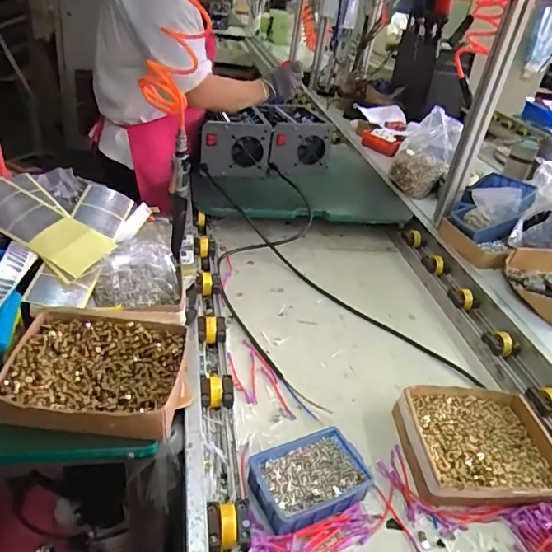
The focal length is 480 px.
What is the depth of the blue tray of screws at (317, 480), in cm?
65.0
